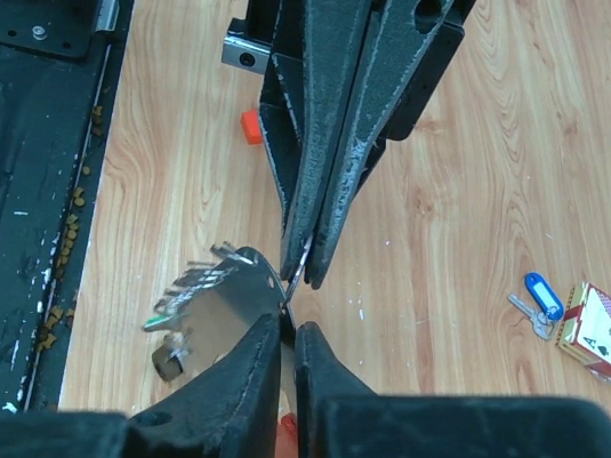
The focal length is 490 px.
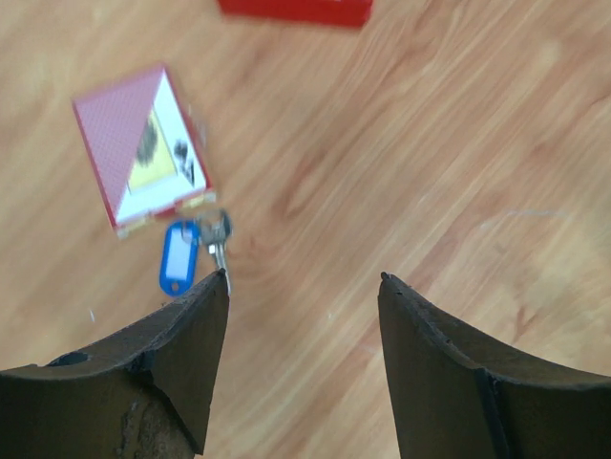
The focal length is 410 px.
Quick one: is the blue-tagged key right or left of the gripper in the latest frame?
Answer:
Left.
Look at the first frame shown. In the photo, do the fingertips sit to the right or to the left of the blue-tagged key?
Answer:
Left.
